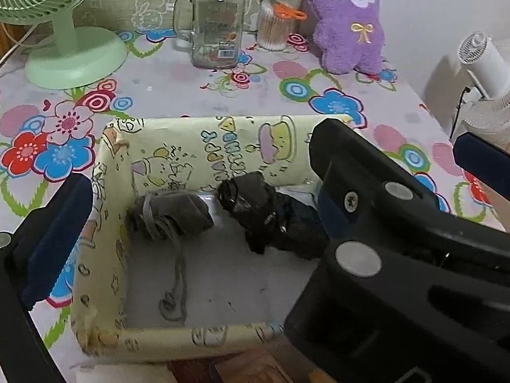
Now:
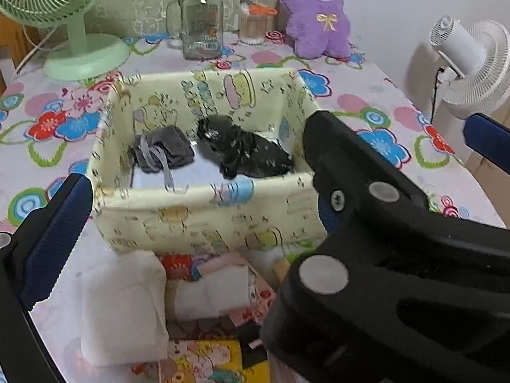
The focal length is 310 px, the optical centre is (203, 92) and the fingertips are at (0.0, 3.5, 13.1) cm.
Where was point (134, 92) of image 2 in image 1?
[135, 141]
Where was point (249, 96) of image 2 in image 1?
[288, 149]
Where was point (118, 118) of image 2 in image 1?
[112, 181]
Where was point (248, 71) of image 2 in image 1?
[291, 118]
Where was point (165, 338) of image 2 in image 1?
out of view
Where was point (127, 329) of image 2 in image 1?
out of view
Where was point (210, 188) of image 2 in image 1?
[251, 332]
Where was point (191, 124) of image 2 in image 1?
[209, 180]
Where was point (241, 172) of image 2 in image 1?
[272, 245]
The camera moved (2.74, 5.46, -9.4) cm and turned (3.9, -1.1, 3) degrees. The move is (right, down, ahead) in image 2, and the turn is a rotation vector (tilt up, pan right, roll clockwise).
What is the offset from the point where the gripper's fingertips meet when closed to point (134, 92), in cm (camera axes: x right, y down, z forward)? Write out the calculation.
Match in image 1: (135, 141)
Lens distortion: small
With the camera's turn undone = (135, 141) rotated by (-3.9, 1.1, -3) degrees = (144, 166)
Disparity in y = 166 − 92 = 74 px
Pixels from centre = 166 − 92 = 74 px
Depth = (focal length × move down − pixels from centre × move ahead) / disparity = (310 × 5.46 − 74 × (-9.4)) / 74 = (1692.6 − (-695.6)) / 74 = 2388.2 / 74 = 32.3 cm
Right of the camera = (x − centre x) × depth / focal length = (134 − 203) × 32.3 / 310 = -7.2 cm
Down from the camera = (y − centre y) × depth / focal length = (92 − 92) × 32.3 / 310 = 0.0 cm
Offset = (right, down, depth) − fingertips = (-7.2, 0.0, 32.3) − (0.0, 3.5, 13.1) = (-7.2, -3.5, 19.2) cm
Between the fingers? no
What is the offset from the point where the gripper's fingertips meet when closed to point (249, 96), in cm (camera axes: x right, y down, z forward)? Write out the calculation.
Match in image 1: (288, 149)
Lens distortion: small
With the camera's turn undone = (288, 149) rotated by (-3.9, 1.1, -3) degrees = (299, 167)
Disparity in y = 167 − 96 = 71 px
Pixels from centre = 167 − 92 = 75 px
Depth = (focal length × move down − pixels from centre × move ahead) / disparity = (310 × 5.46 − 75 × (-9.4)) / 71 = (1692.6 − (-705)) / 71 = 2397.6 / 71 = 33.8 cm
Right of the camera = (x − centre x) × depth / focal length = (249 − 203) × 33.8 / 310 = 5.0 cm
Down from the camera = (y − centre y) × depth / focal length = (96 − 92) × 33.8 / 310 = 0.4 cm
Offset = (right, down, depth) − fingertips = (5.0, 0.4, 33.8) − (0.0, 3.5, 13.1) = (5.0, -3.1, 20.7) cm
Between the fingers? no
